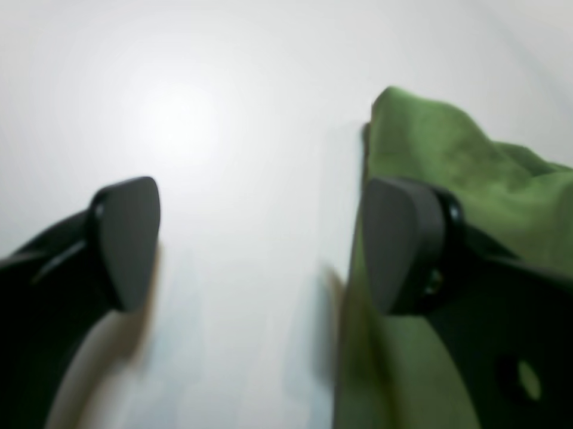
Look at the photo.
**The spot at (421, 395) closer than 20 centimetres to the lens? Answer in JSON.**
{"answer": true}

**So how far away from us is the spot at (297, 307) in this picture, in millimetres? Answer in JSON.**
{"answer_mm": 134}

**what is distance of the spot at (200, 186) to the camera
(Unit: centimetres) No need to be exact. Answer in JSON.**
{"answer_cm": 14}

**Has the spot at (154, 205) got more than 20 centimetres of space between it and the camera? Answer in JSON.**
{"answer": false}

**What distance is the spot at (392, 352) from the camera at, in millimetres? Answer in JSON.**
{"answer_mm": 133}

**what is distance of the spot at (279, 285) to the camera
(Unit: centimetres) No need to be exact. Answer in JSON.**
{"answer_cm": 13}

